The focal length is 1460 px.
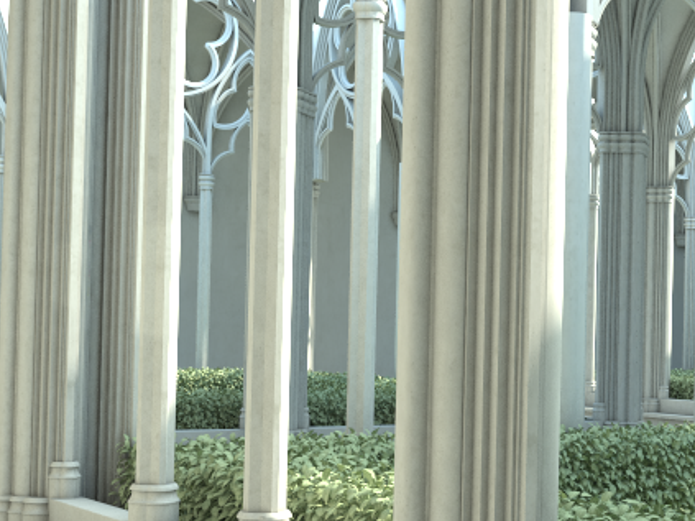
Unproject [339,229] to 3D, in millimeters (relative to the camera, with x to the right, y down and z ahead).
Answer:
(-148, -634, 30055)

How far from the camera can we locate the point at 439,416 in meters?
5.07

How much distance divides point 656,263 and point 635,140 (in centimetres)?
666

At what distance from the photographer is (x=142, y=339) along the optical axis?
7800 mm

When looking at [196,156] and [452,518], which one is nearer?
[452,518]

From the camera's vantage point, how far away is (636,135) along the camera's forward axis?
1726cm

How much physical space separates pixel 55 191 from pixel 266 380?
2.93 metres

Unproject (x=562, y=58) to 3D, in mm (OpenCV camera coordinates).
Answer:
(793, -747, 5351)

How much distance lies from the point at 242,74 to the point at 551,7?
23.6 meters

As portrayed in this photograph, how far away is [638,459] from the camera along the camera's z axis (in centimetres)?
1016

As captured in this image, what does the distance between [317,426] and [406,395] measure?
10.8 m

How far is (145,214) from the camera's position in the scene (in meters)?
7.83

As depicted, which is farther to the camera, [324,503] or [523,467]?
[324,503]

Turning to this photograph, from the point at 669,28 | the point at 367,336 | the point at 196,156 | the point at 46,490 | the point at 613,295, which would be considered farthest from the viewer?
the point at 196,156

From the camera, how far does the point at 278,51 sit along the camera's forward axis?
671 cm

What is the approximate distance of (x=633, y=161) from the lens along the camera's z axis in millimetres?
17311

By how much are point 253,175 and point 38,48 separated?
2.95m

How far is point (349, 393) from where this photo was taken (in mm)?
10294

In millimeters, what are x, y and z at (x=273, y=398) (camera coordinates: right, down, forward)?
(-327, 621, 6631)

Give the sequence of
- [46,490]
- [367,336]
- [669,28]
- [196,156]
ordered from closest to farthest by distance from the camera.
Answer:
[46,490]
[367,336]
[669,28]
[196,156]

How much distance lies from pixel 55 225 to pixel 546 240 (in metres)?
4.62

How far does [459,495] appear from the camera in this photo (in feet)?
16.5

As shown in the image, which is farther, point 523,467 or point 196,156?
point 196,156
